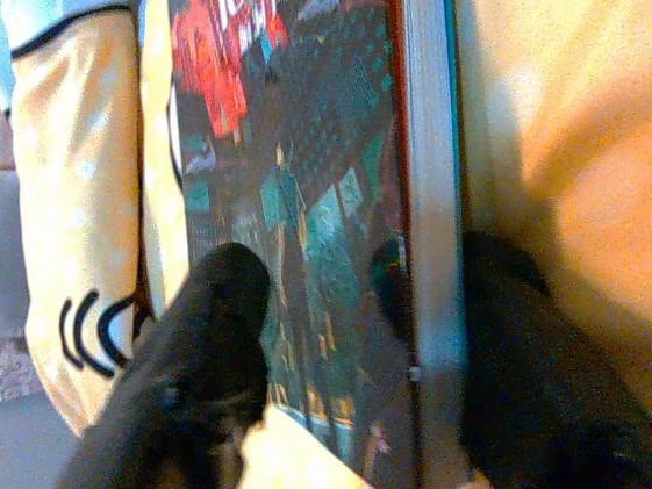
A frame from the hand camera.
The spot at pixel (284, 44): how much farther than the spot at pixel (504, 343)? I need it in m.
Answer: 0.044
quick q: the spot at pixel (637, 215) farther from cam than the spot at pixel (242, 253)? Yes or no?
Answer: no
what's the gap in depth from the cover at (317, 128) to the spot at pixel (119, 307)
I need it in m.
Answer: 0.153
